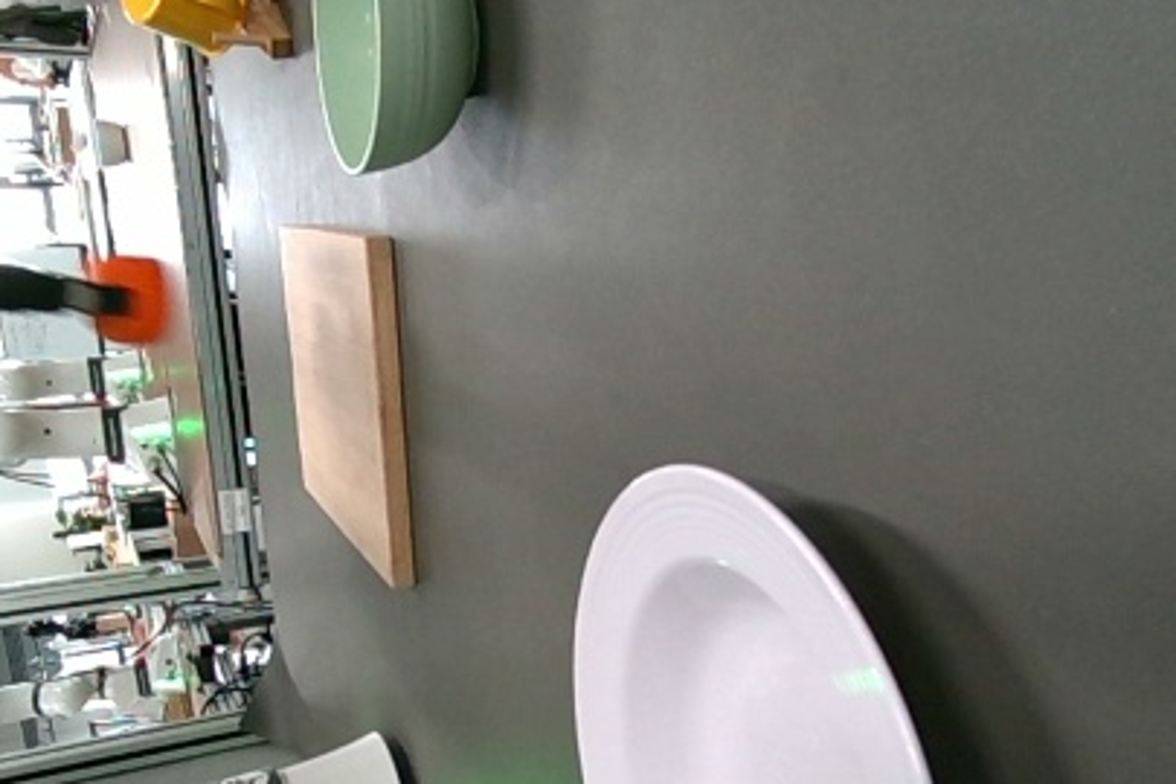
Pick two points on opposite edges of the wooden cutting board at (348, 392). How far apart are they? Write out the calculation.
Physical size: about 23.7 cm
Edges: (335, 229), (362, 553)
Size in pixels = sqrt((362 - 335)^2 + (553 - 229)^2) = 325 px
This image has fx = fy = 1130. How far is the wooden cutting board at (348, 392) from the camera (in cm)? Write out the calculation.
Depth = focal length * physical size / size in pixels = 1130 * 23.7 / 325 = 82.4 cm
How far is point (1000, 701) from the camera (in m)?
0.278
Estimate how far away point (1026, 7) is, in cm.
24.0
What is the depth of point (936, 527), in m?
0.290
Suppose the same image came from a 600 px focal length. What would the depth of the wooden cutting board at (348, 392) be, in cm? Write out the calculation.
Depth = focal length * physical size / size in pixels = 600 * 23.7 / 325 = 43.8 cm
